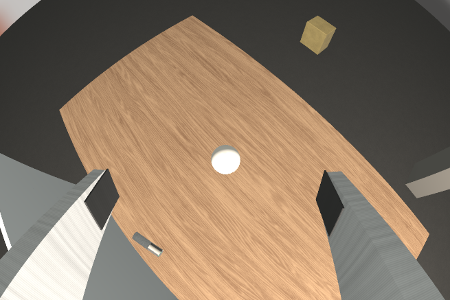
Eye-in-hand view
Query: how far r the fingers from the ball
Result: 12 in
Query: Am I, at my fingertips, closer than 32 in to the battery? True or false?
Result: true
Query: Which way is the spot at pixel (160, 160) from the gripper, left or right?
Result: left
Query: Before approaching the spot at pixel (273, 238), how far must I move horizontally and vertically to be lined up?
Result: right: 3 in / down: 12 in
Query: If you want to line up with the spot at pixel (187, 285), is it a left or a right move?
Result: left
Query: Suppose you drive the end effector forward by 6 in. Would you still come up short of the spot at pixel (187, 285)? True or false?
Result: false
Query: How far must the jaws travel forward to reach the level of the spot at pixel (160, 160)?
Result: 12 in
